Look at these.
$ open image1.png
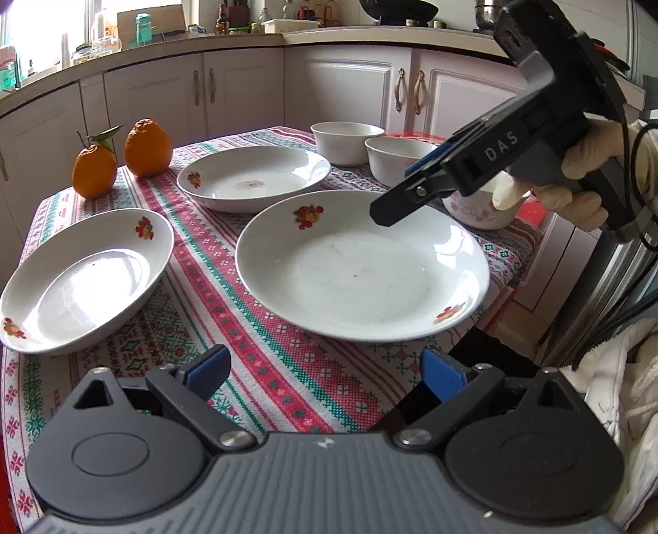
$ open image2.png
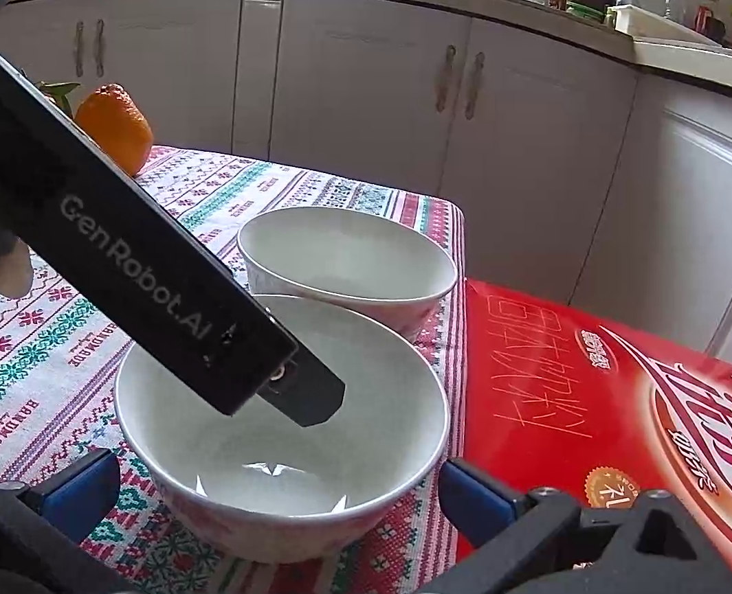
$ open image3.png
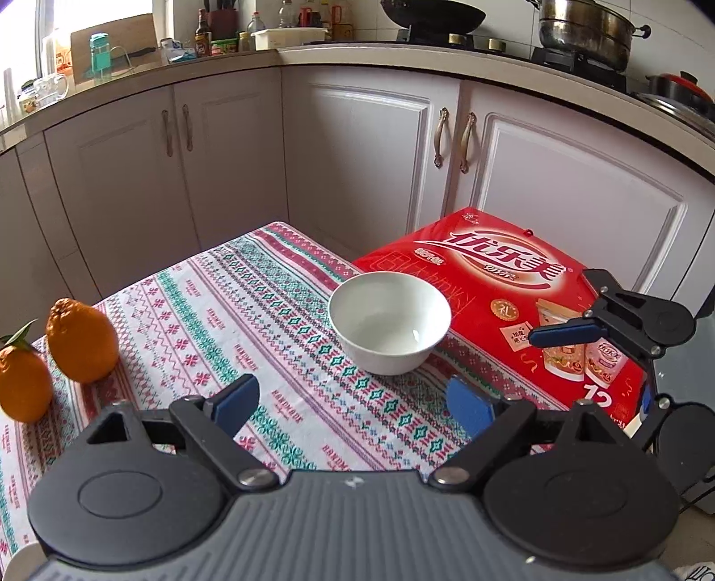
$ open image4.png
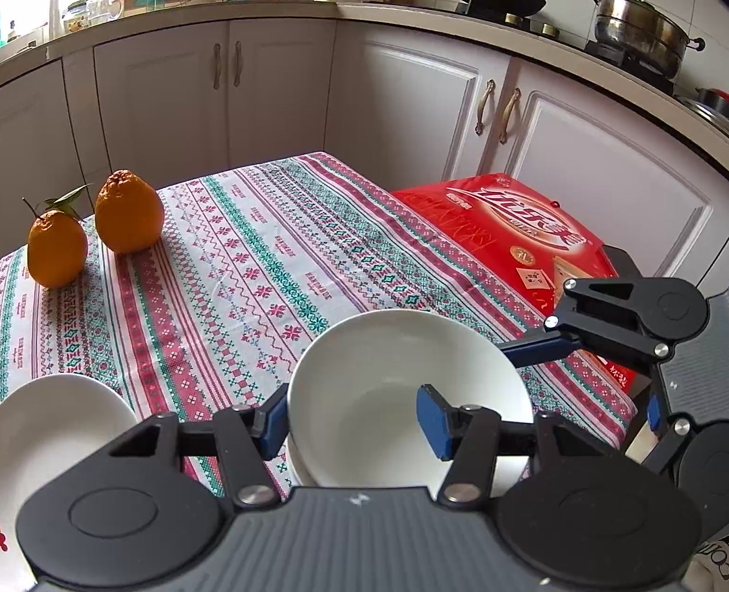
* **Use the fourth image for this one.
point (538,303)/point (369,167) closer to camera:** Point (538,303).
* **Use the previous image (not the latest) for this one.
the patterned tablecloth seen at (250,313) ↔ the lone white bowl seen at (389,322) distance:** 6.0 inches.
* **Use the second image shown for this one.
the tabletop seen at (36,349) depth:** 8.7 inches.
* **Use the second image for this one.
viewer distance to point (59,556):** 2.3 inches.
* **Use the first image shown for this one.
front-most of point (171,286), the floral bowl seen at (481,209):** Point (171,286).
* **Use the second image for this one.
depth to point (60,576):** 2.1 inches.
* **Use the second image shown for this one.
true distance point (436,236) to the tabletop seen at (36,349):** 12.4 inches.
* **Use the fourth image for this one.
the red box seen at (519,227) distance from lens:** 19.7 inches.
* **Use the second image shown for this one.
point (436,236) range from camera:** 16.9 inches.
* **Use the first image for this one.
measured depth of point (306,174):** 14.7 inches.
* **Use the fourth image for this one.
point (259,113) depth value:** 38.3 inches.
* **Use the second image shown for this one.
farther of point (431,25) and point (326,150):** Point (326,150).
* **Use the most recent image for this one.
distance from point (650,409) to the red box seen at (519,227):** 17.1 inches.
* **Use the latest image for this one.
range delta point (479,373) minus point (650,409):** 2.4 inches.
